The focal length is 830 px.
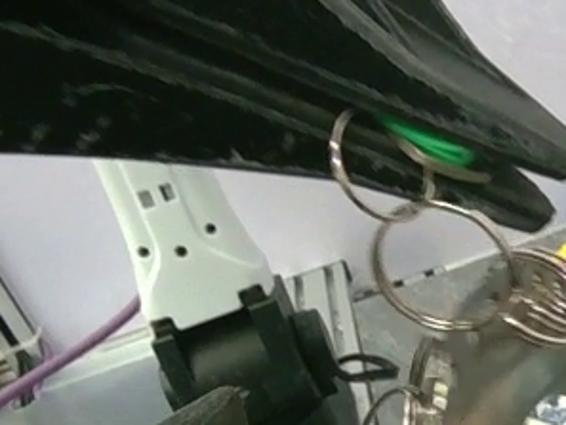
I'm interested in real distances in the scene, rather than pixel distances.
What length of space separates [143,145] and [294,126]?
0.020 meters

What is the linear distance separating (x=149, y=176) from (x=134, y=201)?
0.56 inches

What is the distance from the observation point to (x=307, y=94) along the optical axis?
4.70 inches

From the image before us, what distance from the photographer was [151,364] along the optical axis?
2.474 ft

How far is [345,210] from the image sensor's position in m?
0.787

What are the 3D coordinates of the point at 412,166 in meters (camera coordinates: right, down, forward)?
(0.020, -0.007, 0.126)

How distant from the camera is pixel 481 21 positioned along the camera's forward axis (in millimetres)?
722

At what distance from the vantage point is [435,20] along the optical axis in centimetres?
14.5

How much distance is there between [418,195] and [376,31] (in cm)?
2.6

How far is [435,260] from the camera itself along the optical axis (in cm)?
79.5

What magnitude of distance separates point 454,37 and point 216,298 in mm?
305

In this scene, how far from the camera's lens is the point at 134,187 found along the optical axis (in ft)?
1.398

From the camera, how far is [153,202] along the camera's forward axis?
1.400ft

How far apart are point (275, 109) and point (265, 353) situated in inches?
12.80

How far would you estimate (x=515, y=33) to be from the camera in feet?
2.379

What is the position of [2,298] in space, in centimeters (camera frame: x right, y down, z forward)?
(-23.8, 7.8, 79.4)

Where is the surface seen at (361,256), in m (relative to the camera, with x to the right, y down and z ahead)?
(0.076, 0.042, 0.802)

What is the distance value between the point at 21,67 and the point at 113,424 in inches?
24.29
